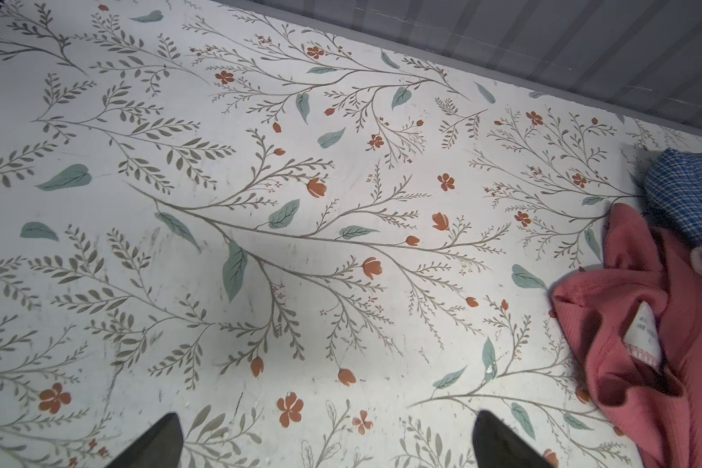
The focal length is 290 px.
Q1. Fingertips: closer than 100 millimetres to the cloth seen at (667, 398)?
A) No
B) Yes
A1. A)

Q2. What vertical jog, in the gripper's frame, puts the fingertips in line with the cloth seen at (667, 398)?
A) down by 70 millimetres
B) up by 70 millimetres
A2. A)

